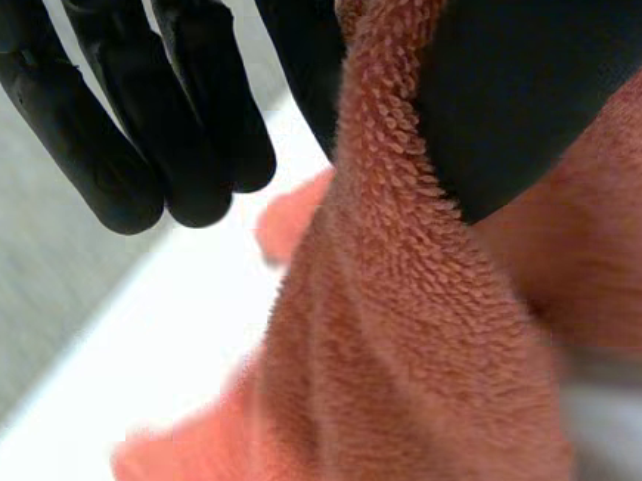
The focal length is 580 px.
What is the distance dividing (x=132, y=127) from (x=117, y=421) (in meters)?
0.38

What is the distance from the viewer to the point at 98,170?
0.368ft

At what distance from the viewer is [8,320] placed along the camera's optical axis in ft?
1.78

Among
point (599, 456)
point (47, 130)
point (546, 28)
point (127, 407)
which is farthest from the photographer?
point (127, 407)

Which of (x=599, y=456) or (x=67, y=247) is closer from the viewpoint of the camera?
(x=599, y=456)

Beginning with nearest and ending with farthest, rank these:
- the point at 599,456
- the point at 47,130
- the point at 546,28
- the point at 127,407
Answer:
1. the point at 546,28
2. the point at 47,130
3. the point at 599,456
4. the point at 127,407

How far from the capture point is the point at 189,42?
0.424ft

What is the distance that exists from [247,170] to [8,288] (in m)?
0.50

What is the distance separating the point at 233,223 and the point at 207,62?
1.476ft

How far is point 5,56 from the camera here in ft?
0.35

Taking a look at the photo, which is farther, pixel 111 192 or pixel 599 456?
pixel 599 456

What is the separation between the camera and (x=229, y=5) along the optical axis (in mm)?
619

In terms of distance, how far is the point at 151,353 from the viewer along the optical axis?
1.588 ft

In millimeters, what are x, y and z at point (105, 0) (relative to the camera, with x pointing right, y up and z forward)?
(-43, 48, 112)

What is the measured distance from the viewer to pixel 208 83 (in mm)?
130

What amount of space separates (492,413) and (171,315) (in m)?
0.43

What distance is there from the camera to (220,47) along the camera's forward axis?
0.13 meters

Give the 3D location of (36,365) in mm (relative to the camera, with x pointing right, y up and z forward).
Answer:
(-286, -126, 558)

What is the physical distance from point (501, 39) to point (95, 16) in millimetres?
83

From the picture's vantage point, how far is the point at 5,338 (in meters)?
0.54

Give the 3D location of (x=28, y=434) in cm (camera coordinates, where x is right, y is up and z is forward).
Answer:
(-26.3, -17.5, 50.0)

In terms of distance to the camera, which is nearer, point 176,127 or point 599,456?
point 176,127
